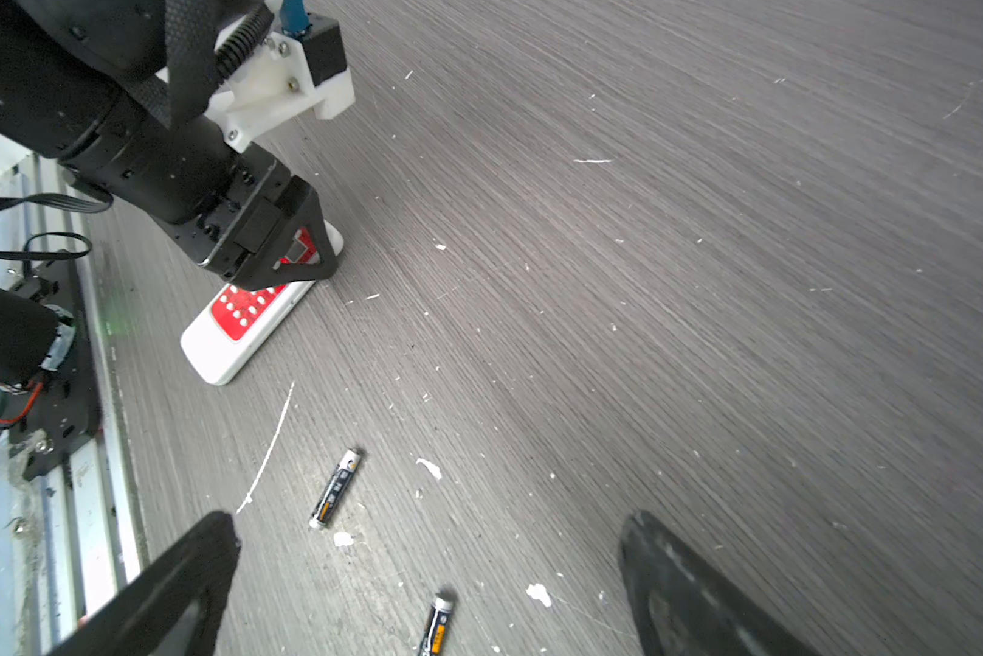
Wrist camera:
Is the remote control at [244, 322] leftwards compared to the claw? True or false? True
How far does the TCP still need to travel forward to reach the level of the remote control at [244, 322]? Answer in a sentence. The forward offset of the remote control at [244, 322] from the gripper's fingertips along the gripper's pointing direction is 0.193 m.
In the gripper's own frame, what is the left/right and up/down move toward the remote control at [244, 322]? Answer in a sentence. It's 0.130 m to the left and 0.058 m down in the gripper's frame.
